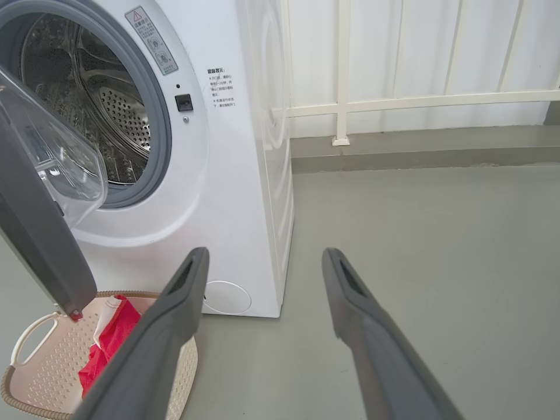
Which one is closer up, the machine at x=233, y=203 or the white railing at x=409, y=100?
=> The machine
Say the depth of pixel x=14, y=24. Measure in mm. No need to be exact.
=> 386 millimetres
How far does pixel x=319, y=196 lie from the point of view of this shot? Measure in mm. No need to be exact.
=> 1082 millimetres
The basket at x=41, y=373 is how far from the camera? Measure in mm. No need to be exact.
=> 447 millimetres
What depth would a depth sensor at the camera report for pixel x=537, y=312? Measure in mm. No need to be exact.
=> 591 millimetres
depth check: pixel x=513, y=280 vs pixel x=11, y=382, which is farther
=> Pixel x=513, y=280
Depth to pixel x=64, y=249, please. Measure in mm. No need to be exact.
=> 235 millimetres
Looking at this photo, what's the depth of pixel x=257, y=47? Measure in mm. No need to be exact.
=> 417 millimetres
